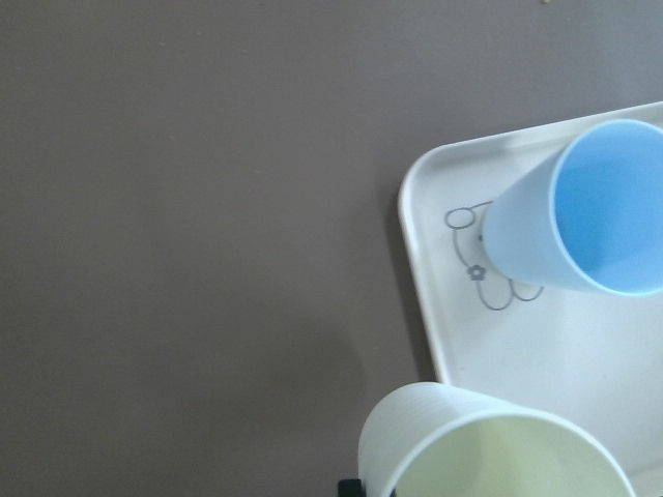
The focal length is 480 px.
At what distance from the camera does the spot at pixel (542, 276) appear, in centimeters? Answer in JSON.
Answer: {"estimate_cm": 24.5}
Now find how far the spot at pixel (172, 359) is from the spot at pixel (561, 22). (in centimeters) Answer in JSON.
Answer: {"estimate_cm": 31.5}
Less than 40 cm from the camera: is that where the spot at pixel (498, 93) is? Answer in JSON.
Answer: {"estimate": true}
Check if the spot at pixel (460, 433) is closer to camera than the spot at pixel (514, 124). Answer in JSON.
Answer: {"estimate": true}
How much distance separates the camera from the spot at pixel (172, 359), in centimeters? Answer in JSON.
Answer: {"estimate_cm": 25.0}
Report the depth value at the spot at pixel (561, 22). (in centimeters) Answer in JSON.
Answer: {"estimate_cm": 31.0}
Say whether the spot at pixel (523, 225) is located less than 10 cm from the camera that shot this. Answer in JSON.
Answer: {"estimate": false}
So how far is the spot at pixel (514, 124) from the spot at pixel (460, 433), in centimeters? Answer in JSON.
Answer: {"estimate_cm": 18.7}
